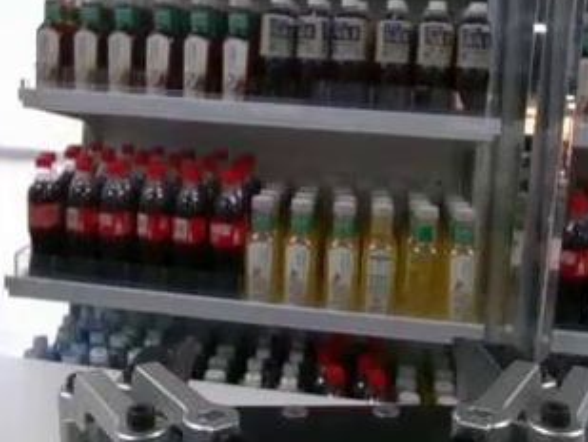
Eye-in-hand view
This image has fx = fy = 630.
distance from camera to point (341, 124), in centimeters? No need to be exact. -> 111
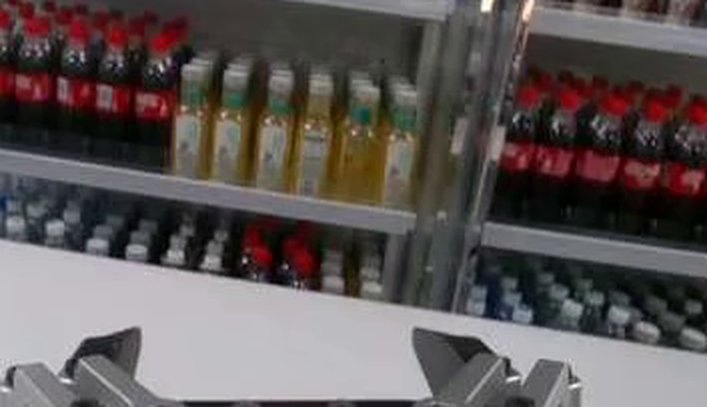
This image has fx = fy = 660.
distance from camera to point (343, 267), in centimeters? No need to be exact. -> 130
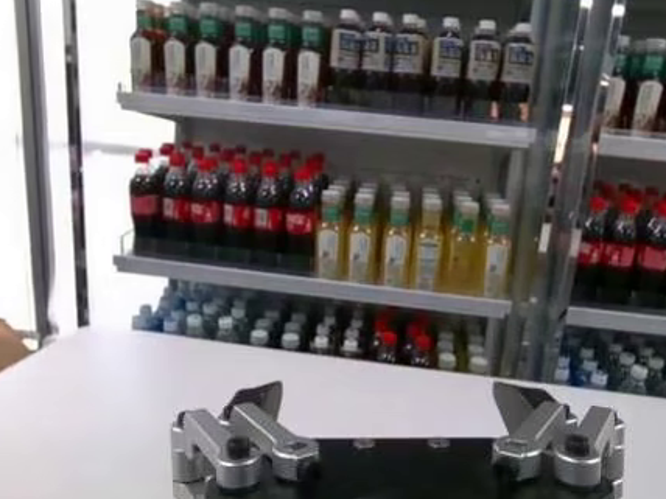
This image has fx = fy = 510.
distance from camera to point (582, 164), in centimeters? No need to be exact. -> 89
